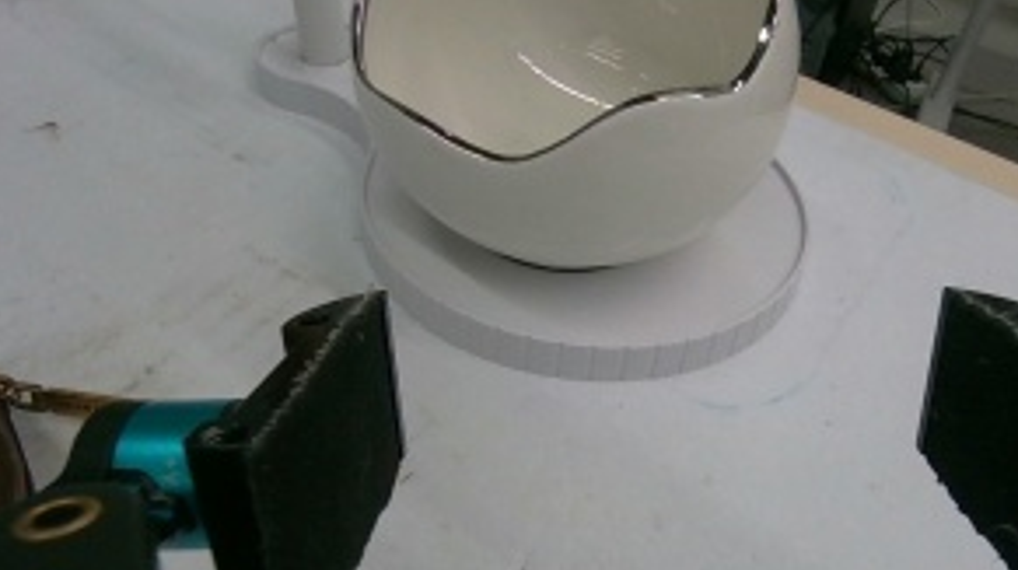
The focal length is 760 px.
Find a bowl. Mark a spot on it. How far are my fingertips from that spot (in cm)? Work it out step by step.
Where the fingertips would meet: at (660, 424), depth ≈ 11.2 cm
Bowl: at (571, 85), depth ≈ 28.2 cm
Ahead = object depth − fingertip depth = 28.2 − 11.2 = 17.0 cm
Right of the fingertips ≈ -1.9 cm
Down from the fingertips ≈ -11.6 cm
Total distance = √(ahead² + right² + down²) = √(17.0² + (-1.9)² + (-11.6)²) = 20.7 cm
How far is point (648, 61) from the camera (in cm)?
26.3
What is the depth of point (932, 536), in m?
0.215
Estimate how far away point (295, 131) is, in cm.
31.1
